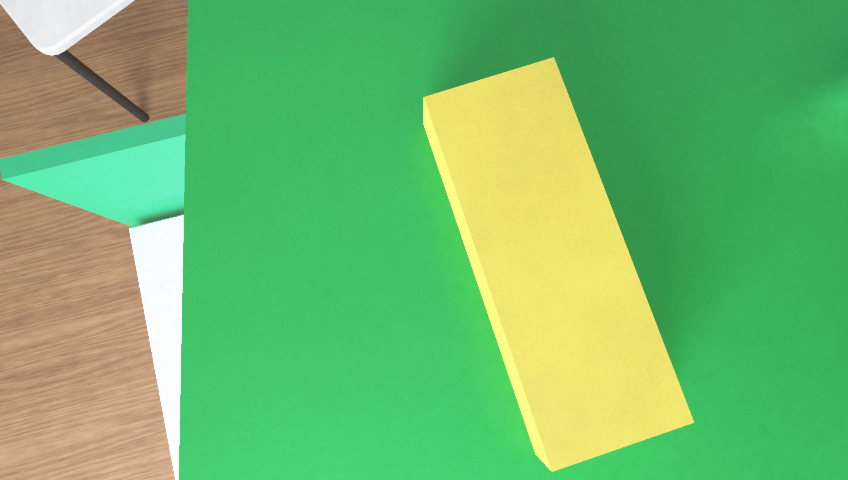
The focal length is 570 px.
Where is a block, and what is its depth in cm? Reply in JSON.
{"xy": [552, 266], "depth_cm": 21.0}
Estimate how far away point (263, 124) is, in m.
0.25
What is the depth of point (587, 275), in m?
0.21
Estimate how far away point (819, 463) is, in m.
0.23
